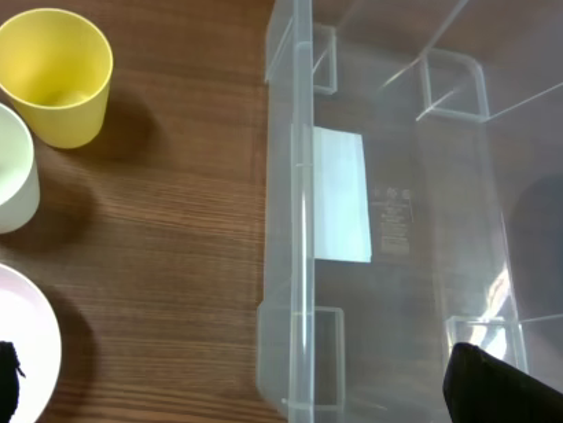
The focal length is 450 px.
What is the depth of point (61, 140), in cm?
33.7
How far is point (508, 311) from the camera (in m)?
0.397
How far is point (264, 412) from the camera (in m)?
0.327
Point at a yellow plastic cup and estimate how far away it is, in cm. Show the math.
Position in the image: (51, 61)
Endpoints: (14, 106), (104, 39)
Size in the image = sqrt((104 - 14)**2 + (106 - 39)**2) = 112 px
Real size ~ 7.6 cm
Distance = focal length * real size / size in the image = 450 * 7.6 / 112 = 30.5 cm
